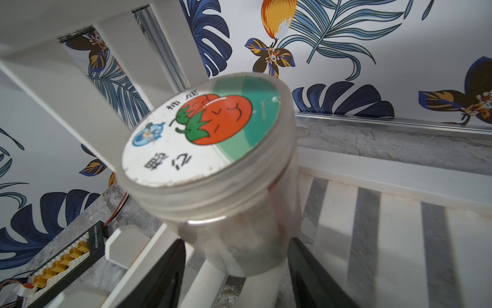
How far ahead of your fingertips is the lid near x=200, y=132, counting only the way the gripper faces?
0.7 cm in the pointing direction.
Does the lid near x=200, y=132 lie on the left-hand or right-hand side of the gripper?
From what I can see, left.
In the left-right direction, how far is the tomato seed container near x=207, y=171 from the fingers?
1.1 cm left to line up with the tomato seed container.
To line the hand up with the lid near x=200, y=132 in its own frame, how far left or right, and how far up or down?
Aligning the claw with the lid near x=200, y=132 in gripper coordinates takes 1.7 cm left and 6.1 cm up.
